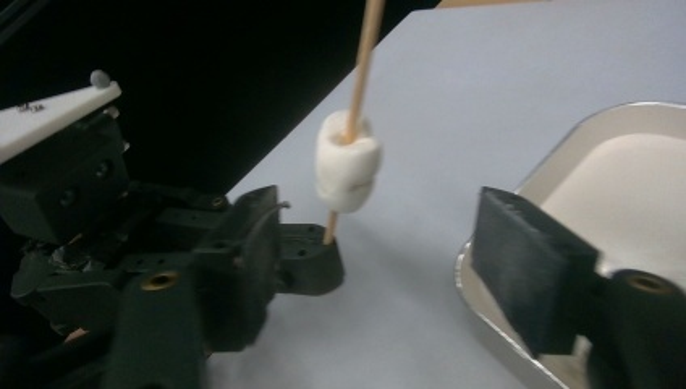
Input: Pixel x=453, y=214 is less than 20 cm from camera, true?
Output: nope
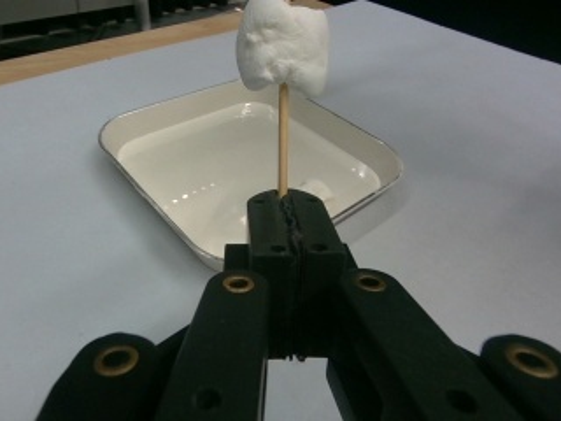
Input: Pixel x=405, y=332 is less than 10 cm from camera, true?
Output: yep
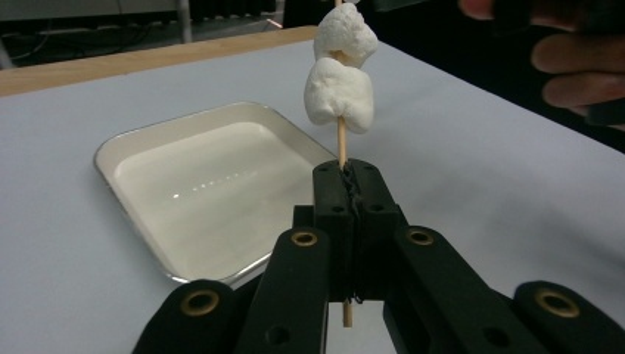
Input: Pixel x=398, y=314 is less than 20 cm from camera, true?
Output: yep
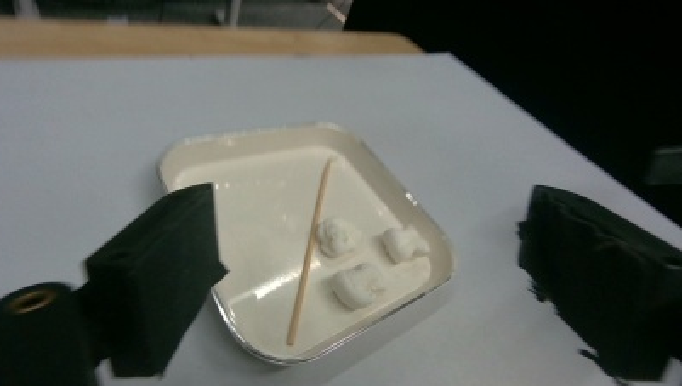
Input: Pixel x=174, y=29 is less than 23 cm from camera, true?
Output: nope
